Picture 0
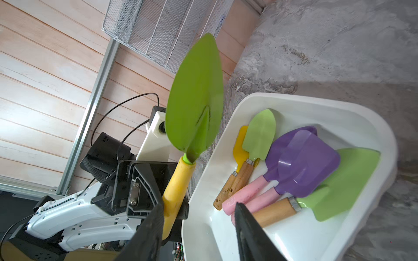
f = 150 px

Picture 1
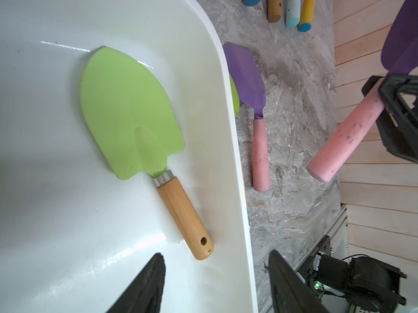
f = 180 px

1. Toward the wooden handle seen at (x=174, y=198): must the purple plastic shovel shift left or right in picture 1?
left
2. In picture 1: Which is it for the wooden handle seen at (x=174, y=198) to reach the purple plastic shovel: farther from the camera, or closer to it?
farther
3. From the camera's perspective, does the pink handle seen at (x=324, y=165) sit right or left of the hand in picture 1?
right
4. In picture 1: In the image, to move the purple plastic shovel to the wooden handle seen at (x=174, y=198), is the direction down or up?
down
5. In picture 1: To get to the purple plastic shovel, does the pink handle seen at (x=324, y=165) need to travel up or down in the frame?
up
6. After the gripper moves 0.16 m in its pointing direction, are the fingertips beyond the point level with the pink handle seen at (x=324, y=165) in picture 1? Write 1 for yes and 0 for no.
1
